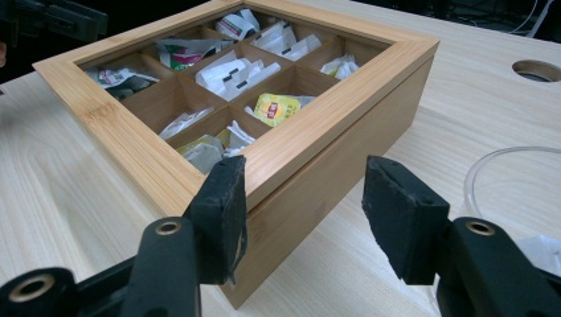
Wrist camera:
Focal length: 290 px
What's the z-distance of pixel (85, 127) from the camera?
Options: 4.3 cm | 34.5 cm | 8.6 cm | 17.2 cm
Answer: 17.2 cm
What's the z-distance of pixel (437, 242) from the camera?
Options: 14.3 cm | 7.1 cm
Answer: 7.1 cm
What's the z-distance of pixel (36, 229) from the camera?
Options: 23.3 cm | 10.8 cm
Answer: 23.3 cm
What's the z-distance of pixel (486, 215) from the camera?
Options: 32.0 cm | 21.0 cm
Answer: 21.0 cm
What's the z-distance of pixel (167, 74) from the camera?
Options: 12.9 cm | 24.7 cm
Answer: 24.7 cm
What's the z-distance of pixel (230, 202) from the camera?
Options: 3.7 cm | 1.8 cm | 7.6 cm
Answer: 7.6 cm
